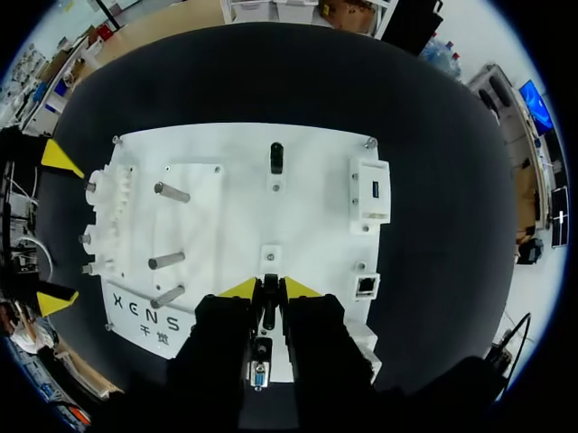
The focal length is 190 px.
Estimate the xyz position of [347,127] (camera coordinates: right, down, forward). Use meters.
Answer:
(0.065, -0.079, 0.161)

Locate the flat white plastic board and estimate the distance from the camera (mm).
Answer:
(226,207), 147 mm

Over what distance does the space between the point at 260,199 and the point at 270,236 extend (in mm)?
29

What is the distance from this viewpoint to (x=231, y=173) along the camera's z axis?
150 millimetres

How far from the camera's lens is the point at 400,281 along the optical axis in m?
0.14

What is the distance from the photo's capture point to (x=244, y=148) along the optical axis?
153 millimetres

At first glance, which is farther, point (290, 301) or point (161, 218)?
point (161, 218)

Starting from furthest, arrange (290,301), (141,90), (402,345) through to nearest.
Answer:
(141,90), (402,345), (290,301)

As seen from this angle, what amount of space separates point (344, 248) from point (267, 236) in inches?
2.39

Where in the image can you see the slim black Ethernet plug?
[269, 303]

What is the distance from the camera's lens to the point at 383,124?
0.16 m

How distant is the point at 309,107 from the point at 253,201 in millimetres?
106

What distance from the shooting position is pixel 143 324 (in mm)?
137

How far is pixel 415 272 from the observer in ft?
0.47

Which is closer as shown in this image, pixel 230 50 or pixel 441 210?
pixel 441 210

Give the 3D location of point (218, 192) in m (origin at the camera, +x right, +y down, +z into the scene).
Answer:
(-0.048, -0.015, 0.147)

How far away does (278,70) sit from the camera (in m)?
0.17

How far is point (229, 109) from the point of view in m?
0.16

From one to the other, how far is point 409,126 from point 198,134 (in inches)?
8.71

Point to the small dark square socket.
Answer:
(366, 287)
